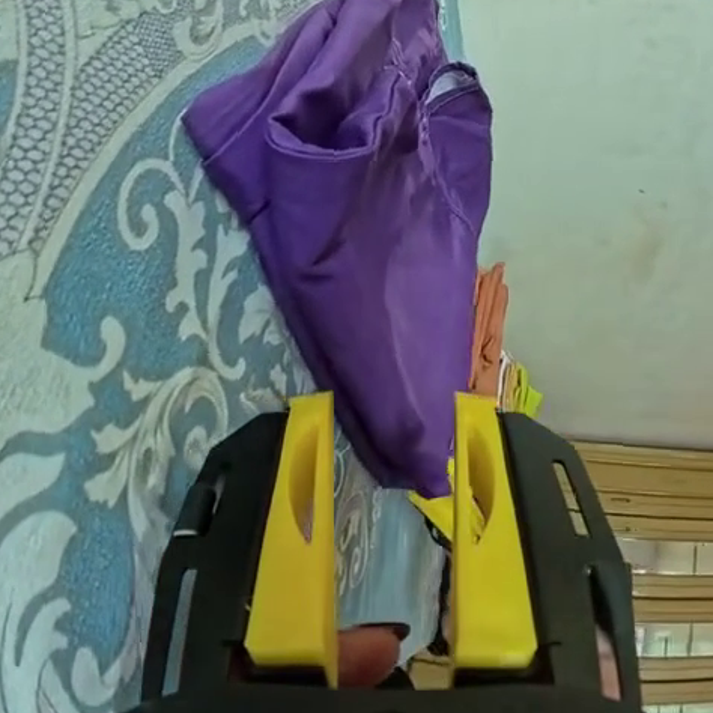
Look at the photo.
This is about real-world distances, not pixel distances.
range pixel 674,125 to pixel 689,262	46 cm
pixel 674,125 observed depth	72 cm
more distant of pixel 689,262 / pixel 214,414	Pixel 689,262
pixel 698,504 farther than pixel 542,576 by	155 cm
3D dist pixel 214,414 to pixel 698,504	243 cm
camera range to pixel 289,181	14 cm
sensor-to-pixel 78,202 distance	9 cm
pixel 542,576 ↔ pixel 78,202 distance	13 cm
